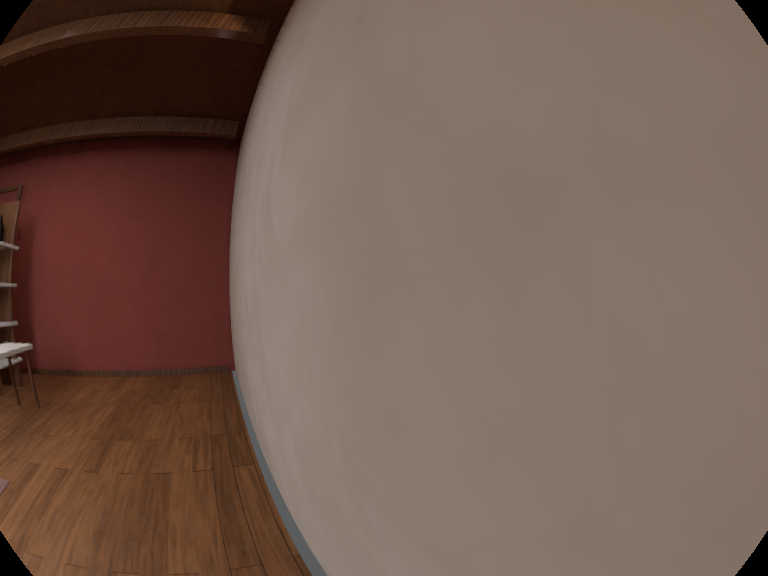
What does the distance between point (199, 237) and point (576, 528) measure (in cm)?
386.7

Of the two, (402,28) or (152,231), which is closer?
(402,28)

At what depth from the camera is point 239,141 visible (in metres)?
3.154

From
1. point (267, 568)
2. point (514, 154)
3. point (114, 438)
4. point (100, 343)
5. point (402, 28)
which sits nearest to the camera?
point (514, 154)

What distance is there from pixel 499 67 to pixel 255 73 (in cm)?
300.6

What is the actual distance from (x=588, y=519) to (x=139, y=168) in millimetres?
4424

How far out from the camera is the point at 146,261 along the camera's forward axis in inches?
99.00

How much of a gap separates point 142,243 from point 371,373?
381.2cm

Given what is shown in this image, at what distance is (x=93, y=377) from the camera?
1.912m

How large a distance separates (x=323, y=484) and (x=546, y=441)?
0.475 m

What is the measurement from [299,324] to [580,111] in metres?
0.469

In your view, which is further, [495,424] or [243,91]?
[243,91]

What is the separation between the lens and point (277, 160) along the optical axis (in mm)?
662

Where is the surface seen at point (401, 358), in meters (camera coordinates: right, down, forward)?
(0.015, 0.059, 0.223)

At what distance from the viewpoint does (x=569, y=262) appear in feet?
0.365

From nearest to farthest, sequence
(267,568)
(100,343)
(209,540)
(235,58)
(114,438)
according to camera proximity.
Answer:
(267,568)
(209,540)
(114,438)
(235,58)
(100,343)

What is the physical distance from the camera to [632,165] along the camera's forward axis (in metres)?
0.078

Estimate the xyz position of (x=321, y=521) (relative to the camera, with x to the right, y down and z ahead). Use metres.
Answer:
(-0.152, 0.567, 0.482)

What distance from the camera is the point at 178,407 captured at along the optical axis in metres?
1.818

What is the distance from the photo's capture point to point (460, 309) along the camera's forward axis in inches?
6.74

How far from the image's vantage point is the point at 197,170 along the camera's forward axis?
286.7cm

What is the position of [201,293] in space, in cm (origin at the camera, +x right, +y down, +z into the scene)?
(-232.3, 7.0, 295.1)

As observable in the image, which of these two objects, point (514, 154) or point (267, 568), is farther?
point (267, 568)
